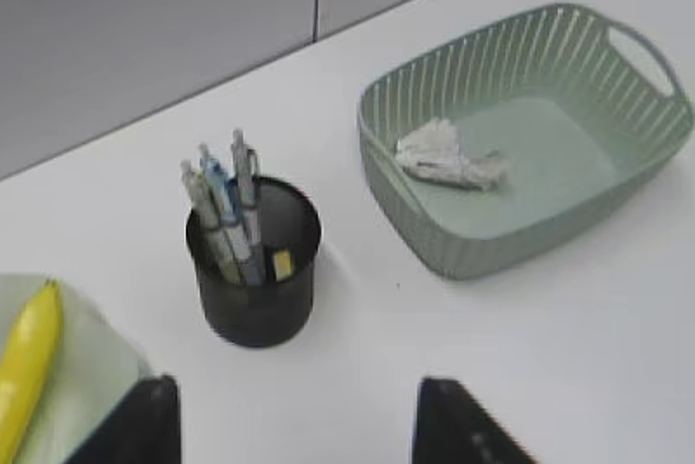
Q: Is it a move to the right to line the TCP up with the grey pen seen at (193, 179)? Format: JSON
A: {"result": false}
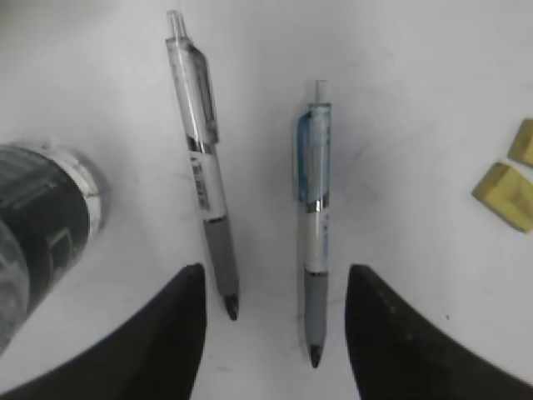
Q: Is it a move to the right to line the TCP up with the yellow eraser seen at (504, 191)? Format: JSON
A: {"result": true}
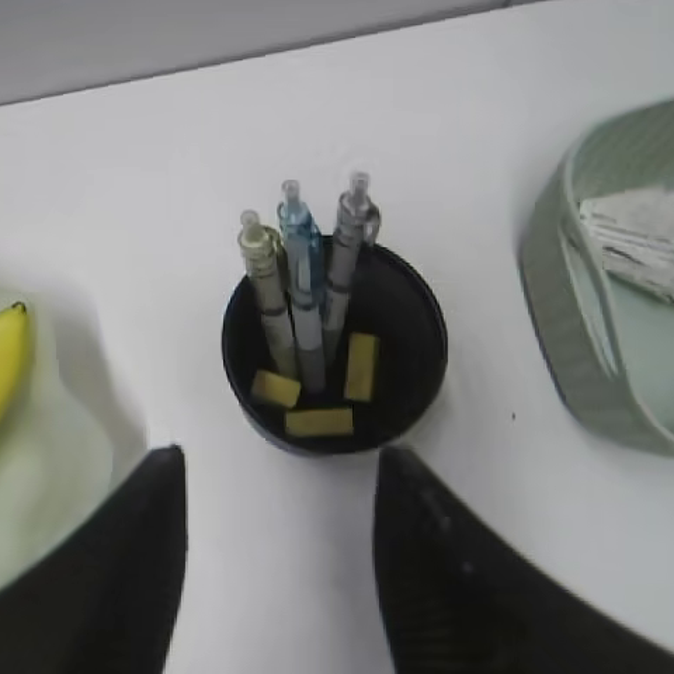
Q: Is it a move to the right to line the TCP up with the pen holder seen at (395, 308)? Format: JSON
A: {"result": true}
